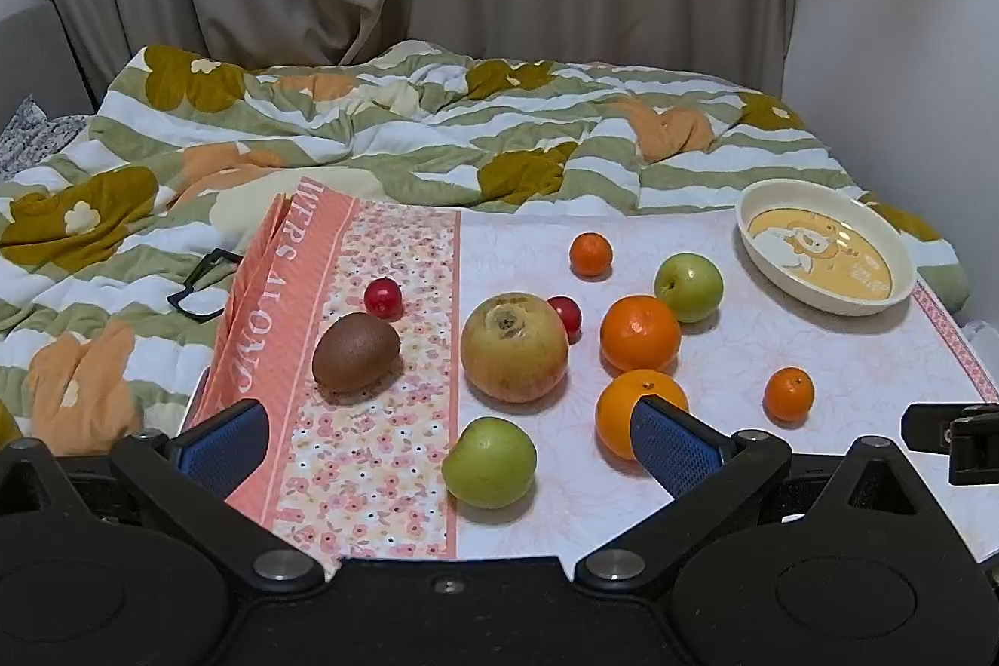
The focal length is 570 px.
If the picture were mirrored top-to-bottom, would the brown kiwi @ (x=359, y=346) then sit nearer the bottom edge than the green apple @ (x=488, y=468)? Return JSON. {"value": "yes"}
For the green apple @ (x=488, y=468) and the small red fruit @ (x=384, y=302) to be equally far from the camera by moving only the small red fruit @ (x=384, y=302), should the small red fruit @ (x=384, y=302) go away from the camera or toward the camera? Return JSON. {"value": "toward the camera"}
With equal real widths, which would appear narrower in the image: the small red fruit @ (x=384, y=302) or the green apple @ (x=488, y=468)? Return JSON. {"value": "the small red fruit"}
